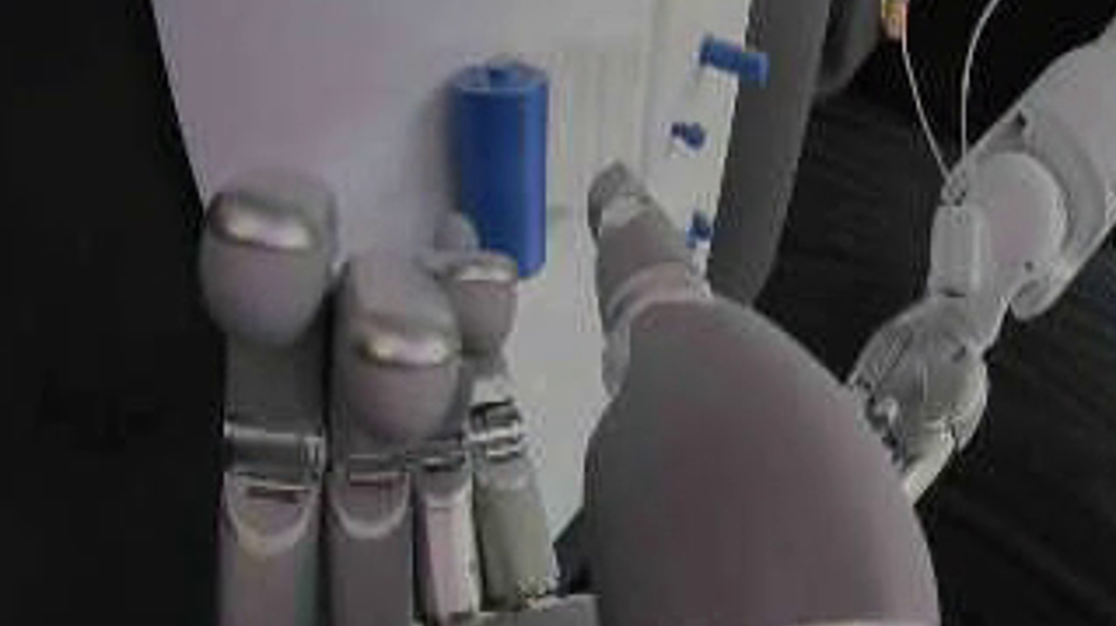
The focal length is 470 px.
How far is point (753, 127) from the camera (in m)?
0.45
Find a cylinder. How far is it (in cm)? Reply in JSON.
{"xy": [498, 141], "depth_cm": 14.6}
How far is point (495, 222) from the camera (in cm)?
16.1
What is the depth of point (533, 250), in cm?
17.0
